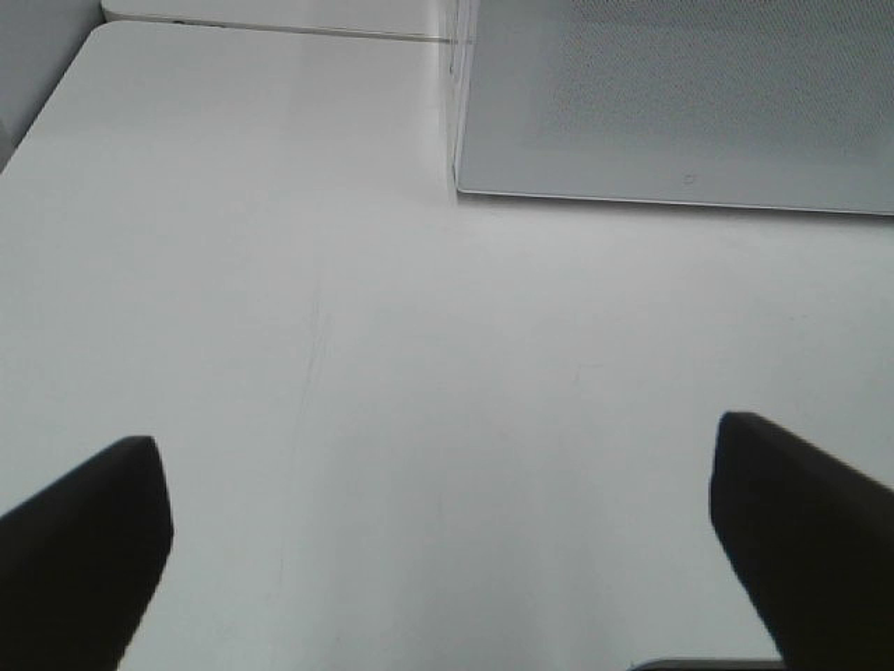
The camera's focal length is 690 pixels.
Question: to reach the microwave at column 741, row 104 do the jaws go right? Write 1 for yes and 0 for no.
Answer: 1

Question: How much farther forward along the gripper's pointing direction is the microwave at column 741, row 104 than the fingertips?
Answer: ~39.2 centimetres

